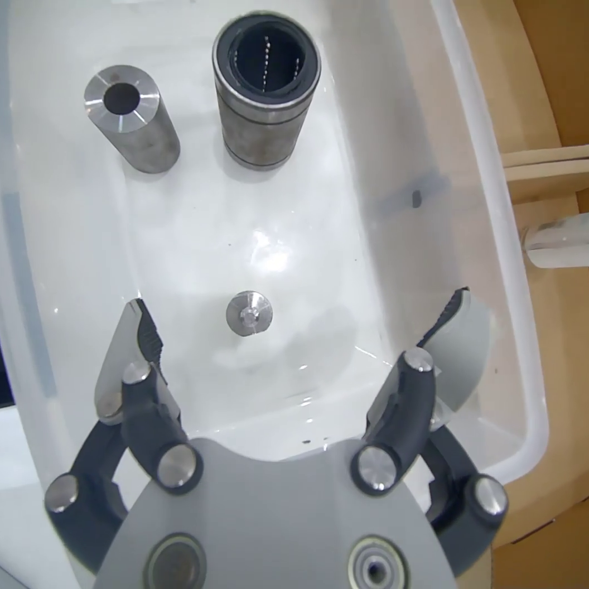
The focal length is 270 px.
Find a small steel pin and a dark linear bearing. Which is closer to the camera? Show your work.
Small steel pin: pixel (250, 313), depth ≈ 14.1 cm
Dark linear bearing: pixel (265, 106), depth ≈ 12.1 cm
Depths: 12.1 < 14.1
Closer to the camera: dark linear bearing
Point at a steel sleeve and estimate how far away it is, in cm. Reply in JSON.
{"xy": [132, 125], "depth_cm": 13.2}
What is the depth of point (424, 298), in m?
0.16
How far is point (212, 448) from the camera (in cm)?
6.0
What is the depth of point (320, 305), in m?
0.20
